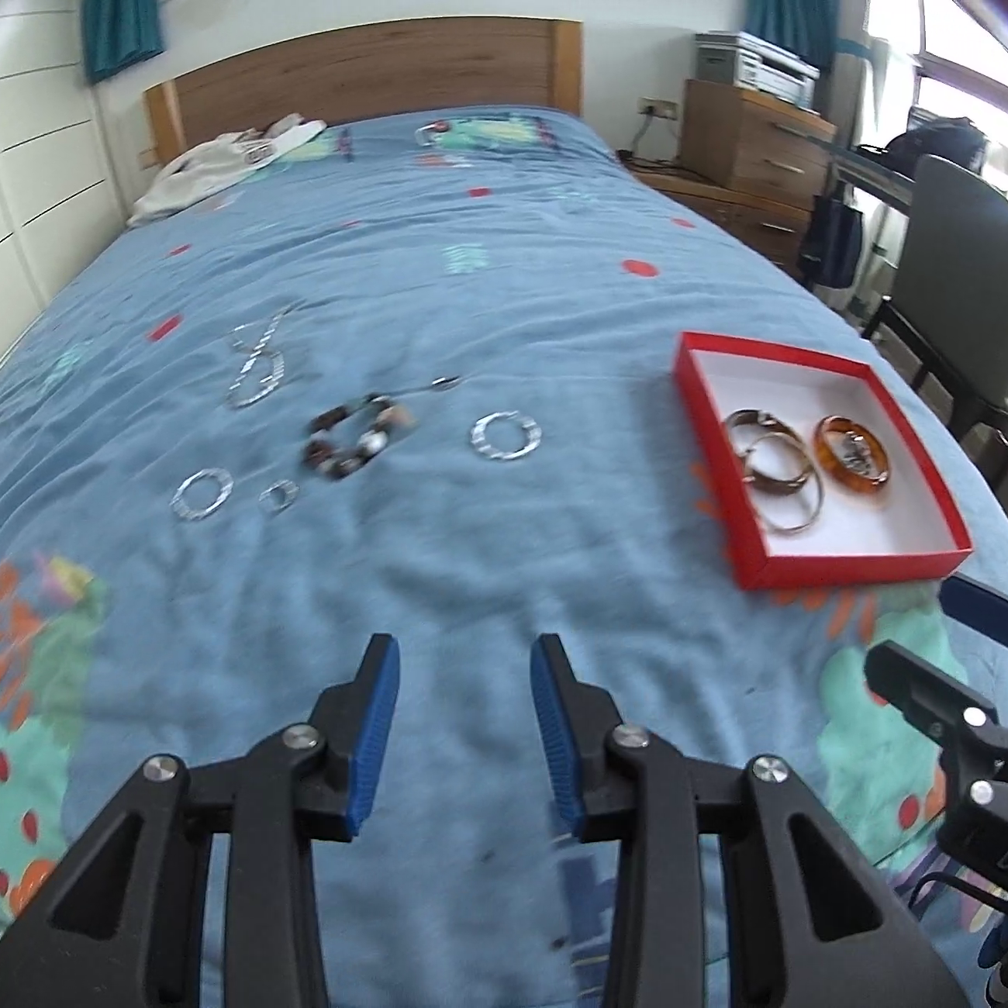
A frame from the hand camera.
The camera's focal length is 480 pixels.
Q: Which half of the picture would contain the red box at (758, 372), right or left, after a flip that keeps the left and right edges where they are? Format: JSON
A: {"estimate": "right"}
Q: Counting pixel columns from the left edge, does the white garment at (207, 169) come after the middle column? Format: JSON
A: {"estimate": "no"}
